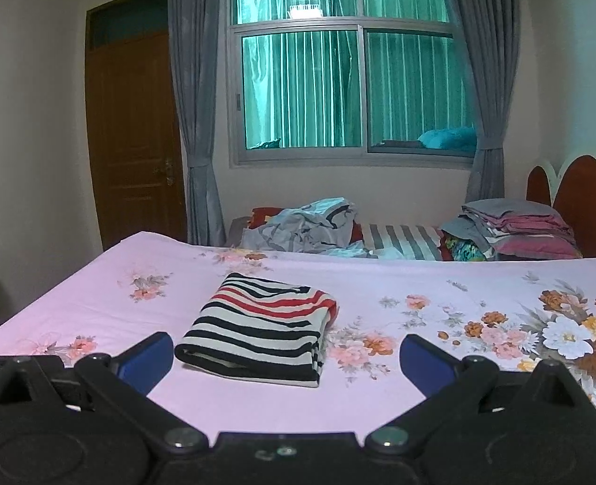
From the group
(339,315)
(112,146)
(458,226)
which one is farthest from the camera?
(112,146)

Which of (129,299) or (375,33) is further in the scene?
(375,33)

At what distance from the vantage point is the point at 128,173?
217.2cm

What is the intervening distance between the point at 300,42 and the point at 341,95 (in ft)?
1.468

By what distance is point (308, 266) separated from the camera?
0.853 m

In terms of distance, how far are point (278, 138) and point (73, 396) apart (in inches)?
89.78

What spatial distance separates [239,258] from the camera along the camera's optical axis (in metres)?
0.888

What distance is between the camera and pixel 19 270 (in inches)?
67.86

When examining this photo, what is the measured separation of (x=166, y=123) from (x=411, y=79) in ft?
5.337

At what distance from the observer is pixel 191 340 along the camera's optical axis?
48.3 centimetres

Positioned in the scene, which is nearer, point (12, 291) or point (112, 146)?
point (12, 291)

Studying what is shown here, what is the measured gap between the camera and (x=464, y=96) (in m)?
2.004

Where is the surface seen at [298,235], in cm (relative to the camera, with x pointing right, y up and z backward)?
(0.2, 3.5, -164.3)

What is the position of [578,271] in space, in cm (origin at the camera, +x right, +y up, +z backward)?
(78.2, -7.3, -72.8)

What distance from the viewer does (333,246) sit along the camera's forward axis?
1.649m

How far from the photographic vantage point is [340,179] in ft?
7.005

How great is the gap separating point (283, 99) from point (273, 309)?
1.878 meters

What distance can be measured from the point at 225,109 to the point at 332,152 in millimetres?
742

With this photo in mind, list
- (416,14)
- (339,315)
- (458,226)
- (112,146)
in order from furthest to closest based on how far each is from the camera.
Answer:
1. (112,146)
2. (416,14)
3. (458,226)
4. (339,315)

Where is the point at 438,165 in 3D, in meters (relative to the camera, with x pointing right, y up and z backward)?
(0.901, 0.493, -2.061)

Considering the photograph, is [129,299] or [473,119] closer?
[129,299]

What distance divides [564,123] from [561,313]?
1.652 meters

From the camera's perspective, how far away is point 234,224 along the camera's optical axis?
2194 mm
